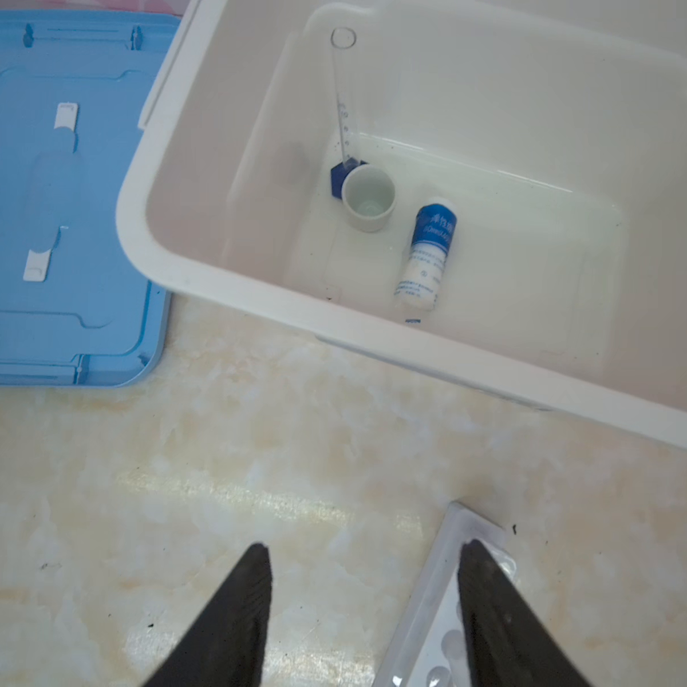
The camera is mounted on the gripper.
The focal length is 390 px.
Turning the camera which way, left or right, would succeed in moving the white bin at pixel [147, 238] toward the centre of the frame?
Left.
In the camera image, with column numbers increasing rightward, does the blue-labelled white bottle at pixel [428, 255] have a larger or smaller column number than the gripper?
Larger.
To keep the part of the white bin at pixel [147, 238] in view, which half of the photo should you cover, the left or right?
Right.
